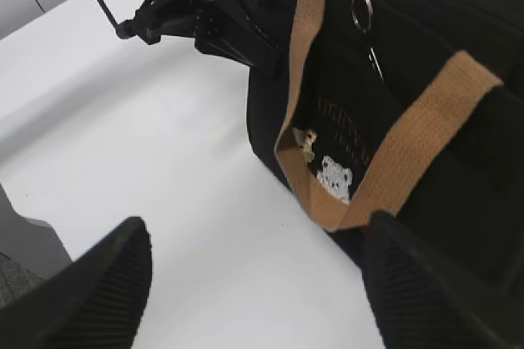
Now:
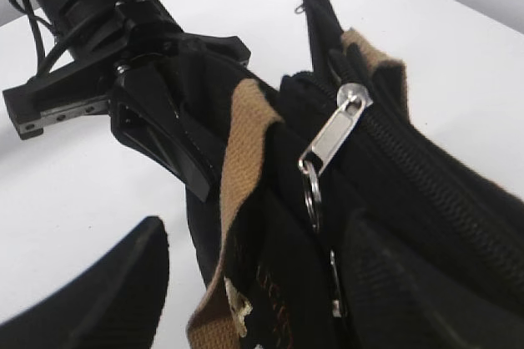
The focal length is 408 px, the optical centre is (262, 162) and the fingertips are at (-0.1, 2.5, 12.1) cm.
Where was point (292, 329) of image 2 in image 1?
[356, 125]
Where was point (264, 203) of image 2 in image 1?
[323, 47]
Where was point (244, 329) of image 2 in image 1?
[311, 154]
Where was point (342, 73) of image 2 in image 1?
out of view
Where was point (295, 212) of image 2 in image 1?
[347, 37]
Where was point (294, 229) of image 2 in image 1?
[347, 53]
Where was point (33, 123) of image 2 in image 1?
[157, 30]
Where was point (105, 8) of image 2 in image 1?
out of view
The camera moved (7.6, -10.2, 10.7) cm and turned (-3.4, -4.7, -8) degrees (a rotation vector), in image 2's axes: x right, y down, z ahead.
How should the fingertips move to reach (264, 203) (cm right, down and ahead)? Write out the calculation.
Match in image 1: (323, 47)
Lens distortion: small
With the camera's turn undone = (323, 47) rotated by (3.4, 4.7, 8) degrees = (377, 31)
Parallax in y = 31 - 203 = -172 px
Pixels from centre = 31 - 162 = -131 px
Depth = (focal length * move down - pixels from centre * move ahead) / parallax = (408 * (-10.2) - (-131) * 10.7) / (-172) = (-4161.6 - (-1401.7)) / (-172) = -2759.9 / (-172) = 16.0 cm
Right of the camera = (x - centre x) * depth / focal length = (264 - 262) * 16.0 / 408 = 0.1 cm
Down from the camera = (y - centre y) * depth / focal length = (203 - 162) * 16.0 / 408 = 1.6 cm
Offset = (right, down, depth) - fingertips = (0.1, 1.6, 16.0) - (-0.1, 2.5, 12.1) = (0.2, -0.9, 3.9) cm
Between the fingers? no
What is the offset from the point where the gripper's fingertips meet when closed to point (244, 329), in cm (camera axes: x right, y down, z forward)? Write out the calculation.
Match in image 1: (311, 154)
Lens distortion: small
With the camera's turn undone = (311, 154) rotated by (3.4, 4.7, 8) degrees = (348, 139)
Parallax in y = 139 - 329 = -190 px
Pixels from centre = 139 - 162 = -23 px
Depth = (focal length * move down - pixels from centre * move ahead) / parallax = (408 * (-10.2) - (-23) * 10.7) / (-190) = (-4161.6 - (-246.1)) / (-190) = -3915.5 / (-190) = 20.6 cm
Right of the camera = (x - centre x) * depth / focal length = (244 - 262) * 20.6 / 408 = -0.9 cm
Down from the camera = (y - centre y) * depth / focal length = (329 - 162) * 20.6 / 408 = 8.4 cm
Offset = (right, down, depth) - fingertips = (-0.9, 8.4, 20.6) - (-0.1, 2.5, 12.1) = (-0.8, 5.9, 8.5) cm
Between the fingers? no
